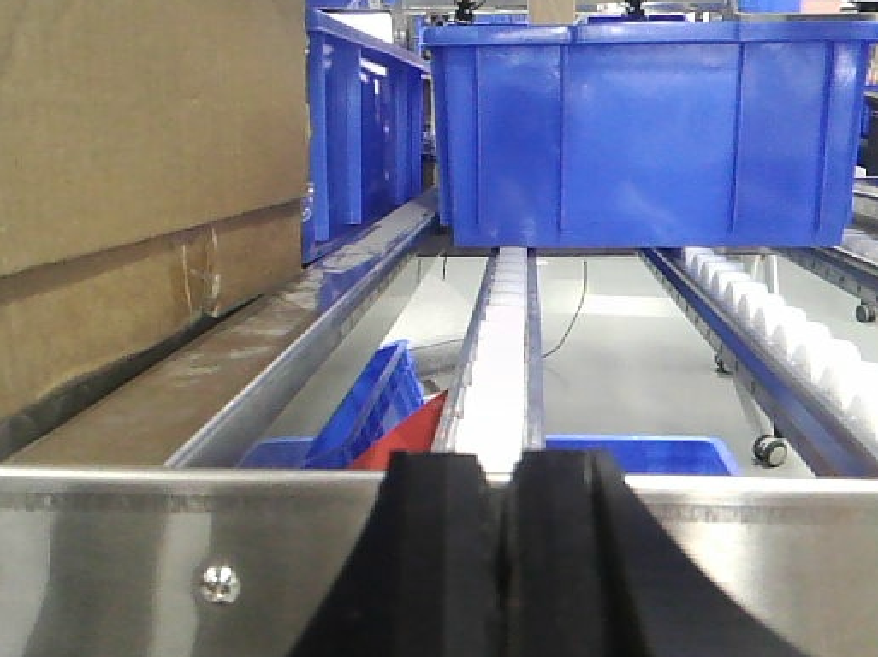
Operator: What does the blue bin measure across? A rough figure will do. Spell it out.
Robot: one hundred seventy-six millimetres
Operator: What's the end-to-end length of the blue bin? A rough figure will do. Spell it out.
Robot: three hundred thirty millimetres
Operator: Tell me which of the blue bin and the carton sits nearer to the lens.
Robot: the carton
